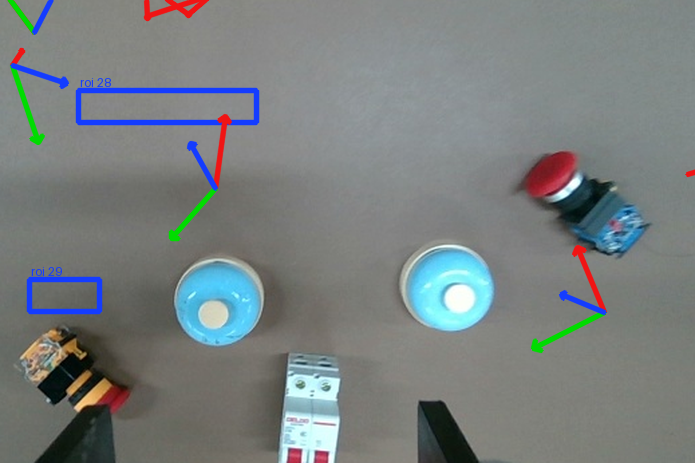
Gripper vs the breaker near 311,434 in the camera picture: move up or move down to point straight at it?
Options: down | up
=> down
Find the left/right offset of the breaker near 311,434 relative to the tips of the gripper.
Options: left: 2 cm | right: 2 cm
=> right: 2 cm
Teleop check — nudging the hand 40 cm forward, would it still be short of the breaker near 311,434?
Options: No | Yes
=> No
